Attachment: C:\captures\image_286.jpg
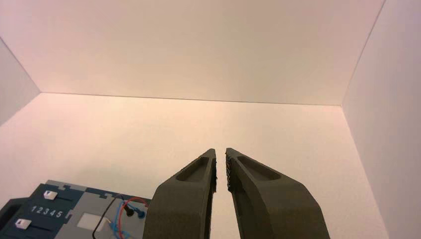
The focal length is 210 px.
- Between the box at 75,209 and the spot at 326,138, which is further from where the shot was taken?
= spot at 326,138
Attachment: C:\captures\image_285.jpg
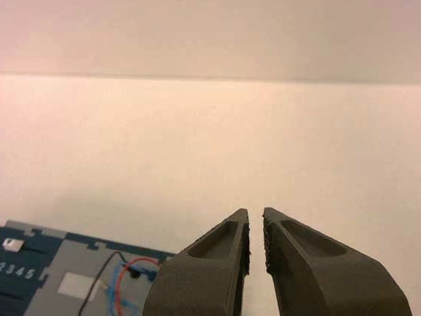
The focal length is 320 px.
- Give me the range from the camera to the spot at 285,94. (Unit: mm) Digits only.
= 612
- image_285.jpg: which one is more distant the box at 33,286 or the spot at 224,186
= spot at 224,186
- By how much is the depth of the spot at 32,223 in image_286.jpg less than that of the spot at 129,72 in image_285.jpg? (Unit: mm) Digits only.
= 334
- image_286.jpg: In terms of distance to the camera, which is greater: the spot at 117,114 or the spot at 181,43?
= spot at 117,114
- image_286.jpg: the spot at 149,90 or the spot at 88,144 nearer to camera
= spot at 88,144
